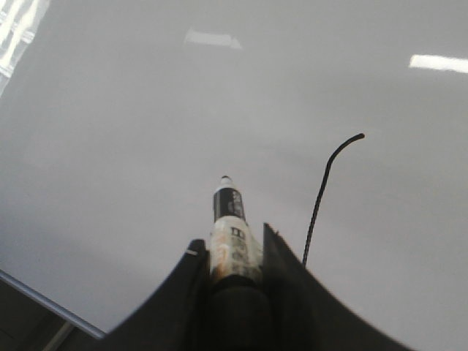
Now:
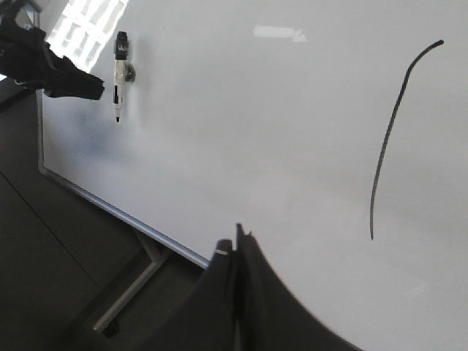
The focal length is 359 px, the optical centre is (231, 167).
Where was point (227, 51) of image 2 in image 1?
[134, 119]
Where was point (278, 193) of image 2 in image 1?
hidden
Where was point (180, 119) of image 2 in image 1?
[85, 189]
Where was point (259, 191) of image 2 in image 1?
hidden
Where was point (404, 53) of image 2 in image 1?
[323, 144]
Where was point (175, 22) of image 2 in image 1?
[72, 80]
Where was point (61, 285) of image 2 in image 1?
out of view
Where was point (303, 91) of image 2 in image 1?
[221, 173]
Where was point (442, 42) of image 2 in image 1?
[363, 135]
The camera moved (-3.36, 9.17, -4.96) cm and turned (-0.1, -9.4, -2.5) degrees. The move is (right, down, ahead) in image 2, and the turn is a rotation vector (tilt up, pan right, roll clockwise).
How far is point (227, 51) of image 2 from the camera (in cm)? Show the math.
Match in image 1: (134, 119)
Lens distortion: small
Without the rotation = (134, 119) rotated by (0.1, 9.4, 2.5) degrees = (197, 117)
Parallax in y = 117 − 51 = 66 px
Pixels from centre = 117 − 167 = -50 px
Depth = (focal length × move down − pixels from centre × move ahead) ÷ parallax = (359 × 9.17 − (-50) × (-4.96)) ÷ 66 = (3292.03 − 248) ÷ 66 = 3044.03 ÷ 66 = 46.1 cm
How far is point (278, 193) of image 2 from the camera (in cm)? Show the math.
Match in image 1: hidden, so can't triangulate
Estimated depth ≈ 45.7 cm
